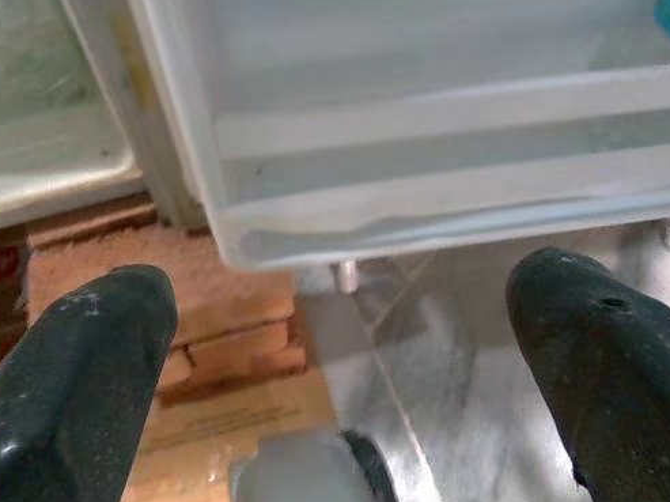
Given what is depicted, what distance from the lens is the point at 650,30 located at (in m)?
0.334

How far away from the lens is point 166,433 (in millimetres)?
583

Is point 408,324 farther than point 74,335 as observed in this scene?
Yes

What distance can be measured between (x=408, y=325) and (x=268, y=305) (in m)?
0.249

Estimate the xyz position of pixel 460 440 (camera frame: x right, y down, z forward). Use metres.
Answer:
(0.141, 0.215, 0.629)

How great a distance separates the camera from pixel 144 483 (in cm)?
55.9

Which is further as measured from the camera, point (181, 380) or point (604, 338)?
point (181, 380)

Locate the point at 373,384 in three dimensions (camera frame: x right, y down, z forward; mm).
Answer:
(43, 155, 643)

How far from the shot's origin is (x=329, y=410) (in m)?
0.620

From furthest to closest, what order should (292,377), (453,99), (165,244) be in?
(292,377)
(165,244)
(453,99)

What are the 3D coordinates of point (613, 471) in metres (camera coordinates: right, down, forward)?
(0.037, 0.029, 0.074)

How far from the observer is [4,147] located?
43.8 centimetres

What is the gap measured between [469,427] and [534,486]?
0.091 metres

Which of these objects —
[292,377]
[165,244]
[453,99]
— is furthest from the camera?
[292,377]

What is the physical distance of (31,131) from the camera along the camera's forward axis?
0.446m

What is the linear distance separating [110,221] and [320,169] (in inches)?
10.25

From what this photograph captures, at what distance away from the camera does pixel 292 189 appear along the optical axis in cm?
28.5

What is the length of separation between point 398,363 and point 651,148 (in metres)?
0.413

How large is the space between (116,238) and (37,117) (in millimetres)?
120

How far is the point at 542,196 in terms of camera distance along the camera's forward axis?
31.6 cm

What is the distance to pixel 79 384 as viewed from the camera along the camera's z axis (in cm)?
6.2

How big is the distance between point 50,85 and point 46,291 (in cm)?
17.5

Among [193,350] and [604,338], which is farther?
[193,350]
